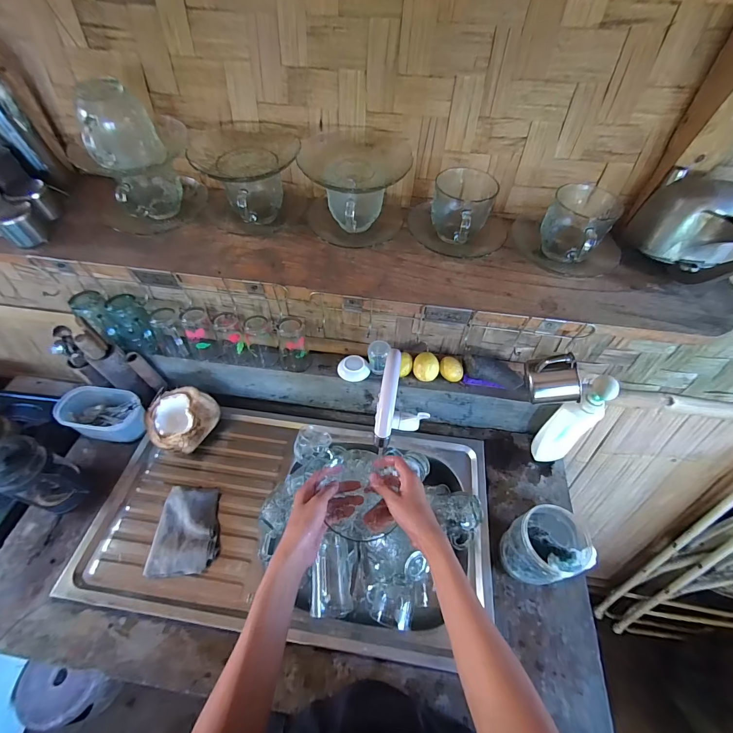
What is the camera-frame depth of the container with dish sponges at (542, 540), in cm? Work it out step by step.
Edge pixels: (499, 552), (596, 552)
True size across the view: about 16.5 cm
Size in the image = 596 - 499 = 97 px
Focal length: about 340 px
Distance = focal length * true size / size in the image = 340 * 16.5 / 97 = 57.8 cm
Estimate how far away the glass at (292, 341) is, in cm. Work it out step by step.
Edge pixels: (289, 317), (296, 371)
True size across the view: about 11.7 cm
Size in the image = sqrt((296 - 289)^2 + (371 - 317)^2) = 54 px
Distance = focal length * true size / size in the image = 340 * 11.7 / 54 = 73.7 cm
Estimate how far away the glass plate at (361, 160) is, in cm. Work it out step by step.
Edge pixels: (296, 157), (412, 163)
True size across the view: about 15.4 cm
Size in the image = sqrt((412 - 296)^2 + (163 - 157)^2) = 116 px
Distance = focal length * true size / size in the image = 340 * 15.4 / 116 = 45.1 cm
